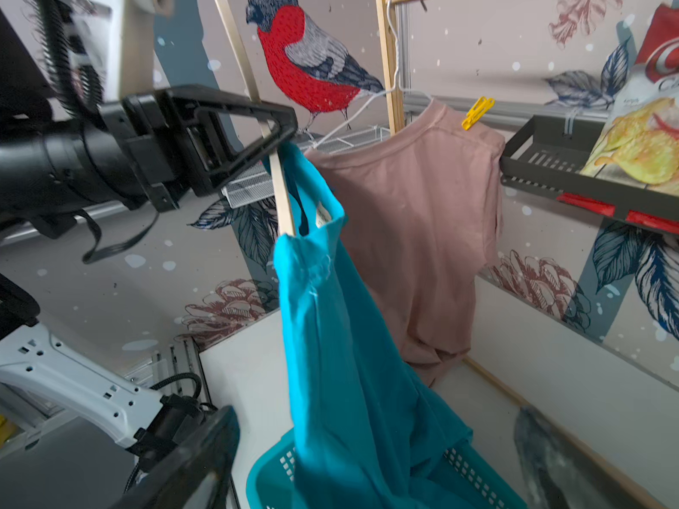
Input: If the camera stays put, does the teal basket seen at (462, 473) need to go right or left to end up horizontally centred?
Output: Left.
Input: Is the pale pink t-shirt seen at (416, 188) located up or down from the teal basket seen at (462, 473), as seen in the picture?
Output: Up.
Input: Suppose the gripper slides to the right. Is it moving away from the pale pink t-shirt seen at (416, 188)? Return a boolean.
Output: False
